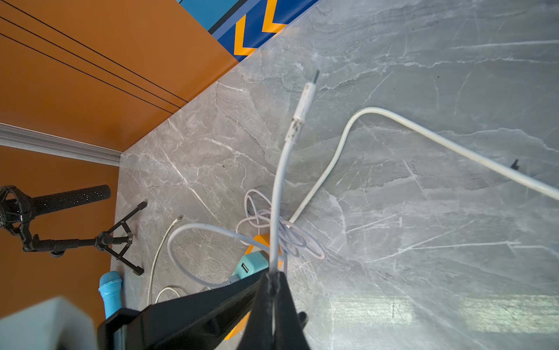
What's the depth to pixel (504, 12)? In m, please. Approximately 0.220 metres.
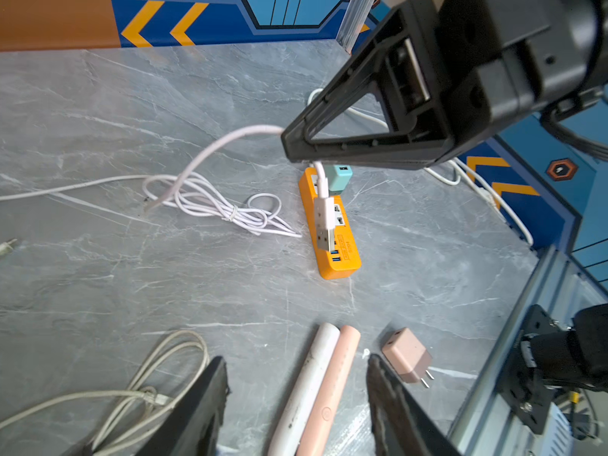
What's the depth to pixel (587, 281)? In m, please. Approximately 0.564 metres.
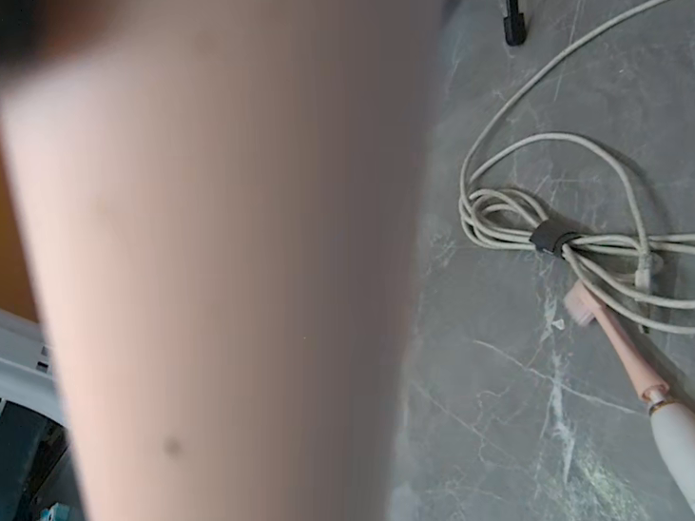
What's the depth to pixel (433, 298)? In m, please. Approximately 0.489 metres.
